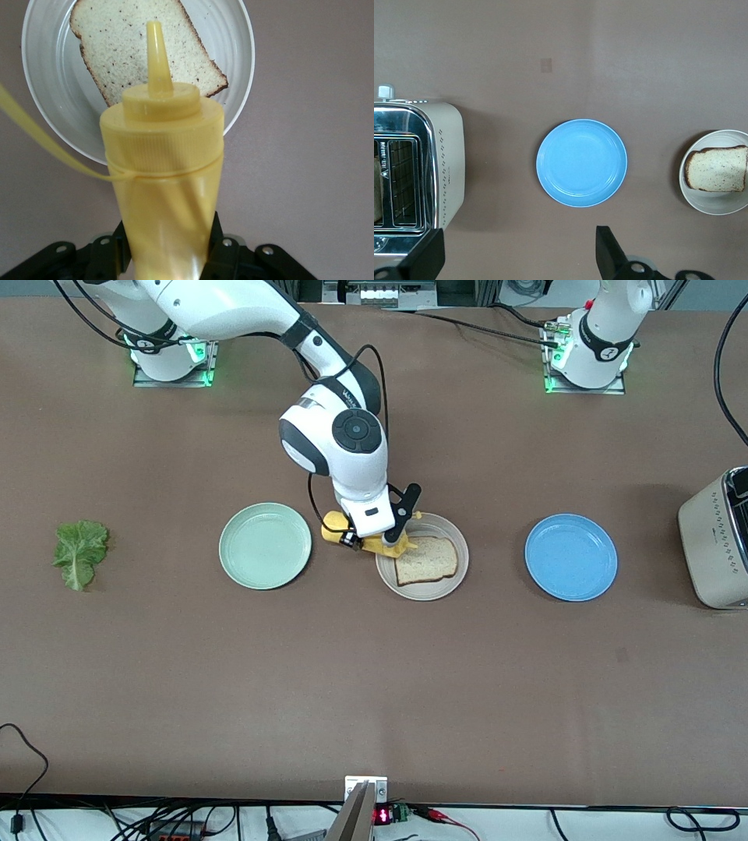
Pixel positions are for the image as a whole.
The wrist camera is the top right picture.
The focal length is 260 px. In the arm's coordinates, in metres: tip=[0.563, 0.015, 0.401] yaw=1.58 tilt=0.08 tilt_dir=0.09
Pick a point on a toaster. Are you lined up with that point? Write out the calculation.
Toaster: pixel (423, 165)
Going straight down, the gripper lands at: (532, 133)
Offset right in the image ≈ -0.165 m
Offset up in the image ≈ -0.017 m
Image right, in the arm's axes = (cos(yaw), sin(yaw)) = (cos(1.58), sin(1.58)) = (-0.009, 1.000)
Image up, in the arm's axes = (-sin(yaw), cos(yaw)) = (-1.000, -0.009)
Move = offset right × image right + offset up × image up = -0.165 × (-0.009, 1.000) + (-0.017) × (-1.000, -0.009) = (0.018, -0.165) m
Goal = tip + move = (0.563, 0.015) + (0.018, -0.165) = (0.581, -0.150) m
Distance to move = √(0.018² + (-0.165)²) = 0.166 m
Lined up (within 0.02 m)? 0.166 ≥ 0.02, so no
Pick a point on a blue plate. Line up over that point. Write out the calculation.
Blue plate: pixel (581, 163)
Going straight down, the gripper lands at: (532, 133)
Offset right in the image ≈ 0.107 m
Offset up in the image ≈ -0.068 m
Image right, in the arm's axes = (cos(yaw), sin(yaw)) = (cos(1.58), sin(1.58)) = (-0.009, 1.000)
Image up, in the arm's axes = (-sin(yaw), cos(yaw)) = (-1.000, -0.009)
Move = offset right × image right + offset up × image up = 0.107 × (-0.009, 1.000) + (-0.068) × (-1.000, -0.009) = (0.067, 0.108) m
Goal = tip + move = (0.563, 0.015) + (0.067, 0.108) = (0.630, 0.123) m
Distance to move = √(0.067² + 0.108²) = 0.127 m
Lined up to begin with (within 0.02 m)? 0.127 ≥ 0.02, so no
